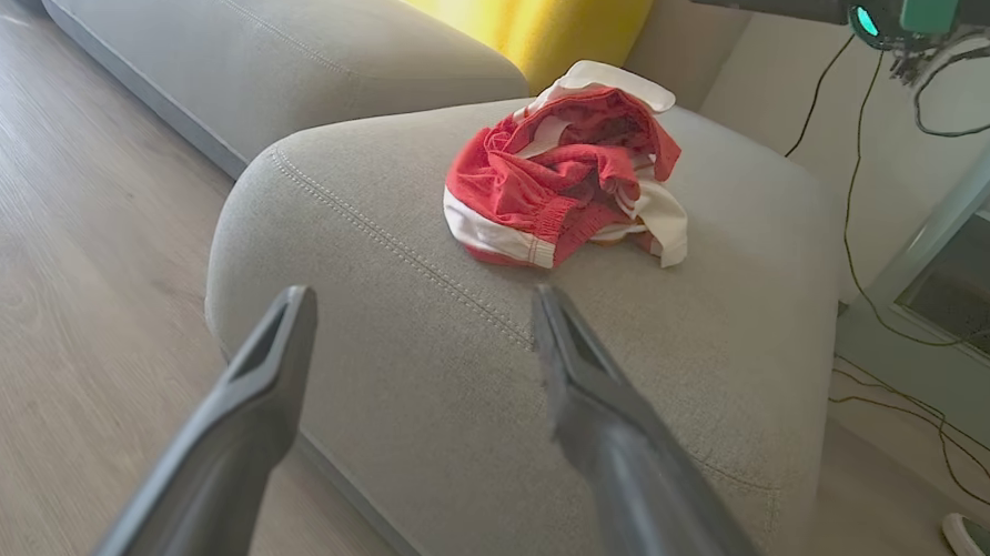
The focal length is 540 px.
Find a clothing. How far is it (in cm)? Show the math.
Location: (556, 178)
Edge pixels: (451, 165), (674, 163)
Size in the image = √((674 - 451)² + (165 - 163)²) = 223 px
Real size ≈ 18.7 cm
Depth = focal length · real size / size in the image = 540 · 18.7 / 223 = 45.3 cm
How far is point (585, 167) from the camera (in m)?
0.420
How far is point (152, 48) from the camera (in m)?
0.992
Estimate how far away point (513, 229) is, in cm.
39.3
